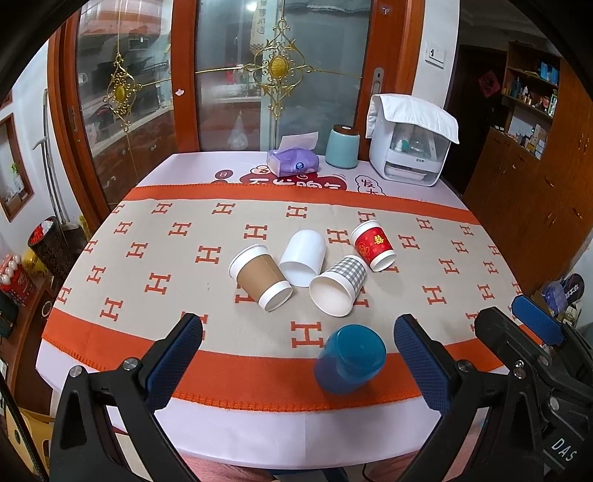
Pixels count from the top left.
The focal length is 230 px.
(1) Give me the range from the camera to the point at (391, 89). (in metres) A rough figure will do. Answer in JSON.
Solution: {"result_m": 0.61}
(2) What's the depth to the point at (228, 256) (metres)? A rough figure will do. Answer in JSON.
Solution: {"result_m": 0.41}
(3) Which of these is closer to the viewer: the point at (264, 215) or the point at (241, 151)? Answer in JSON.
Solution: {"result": "point at (264, 215)"}
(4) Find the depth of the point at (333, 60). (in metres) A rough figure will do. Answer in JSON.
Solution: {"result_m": 0.57}
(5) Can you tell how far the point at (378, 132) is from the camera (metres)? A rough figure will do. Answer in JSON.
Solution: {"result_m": 0.65}
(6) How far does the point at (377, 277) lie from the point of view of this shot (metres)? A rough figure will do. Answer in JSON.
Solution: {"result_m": 0.40}
